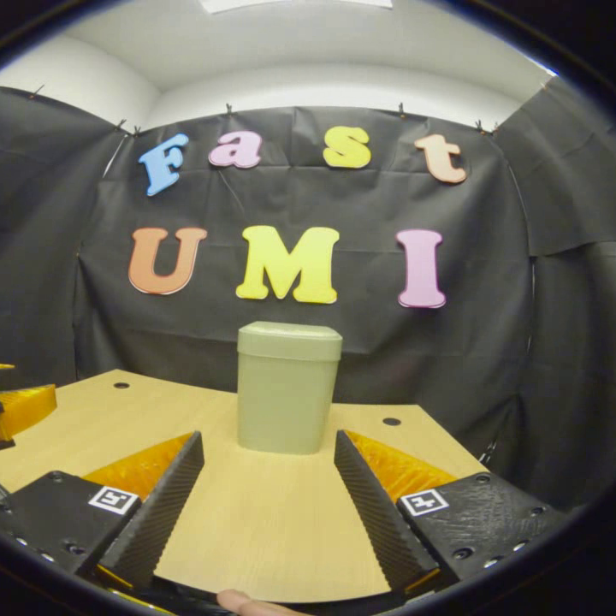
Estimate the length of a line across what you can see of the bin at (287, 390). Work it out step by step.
True size ≈ 18.9 cm
Opposite edges: (237, 385), (333, 392)
Size in the image = √((333 − 237)² + (392 − 385)²) = 96 px
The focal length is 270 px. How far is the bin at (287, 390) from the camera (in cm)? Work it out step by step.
Distance from the camera = focal length × true size ÷ size in the image = 270 × 18.9 ÷ 96 = 53.2 cm
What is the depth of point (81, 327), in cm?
97.4
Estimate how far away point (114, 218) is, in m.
0.983
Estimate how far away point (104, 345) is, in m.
1.002
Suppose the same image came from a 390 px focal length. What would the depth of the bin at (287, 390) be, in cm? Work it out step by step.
Distance from the camera = focal length × true size ÷ size in the image = 390 × 18.9 ÷ 96 = 76.8 cm
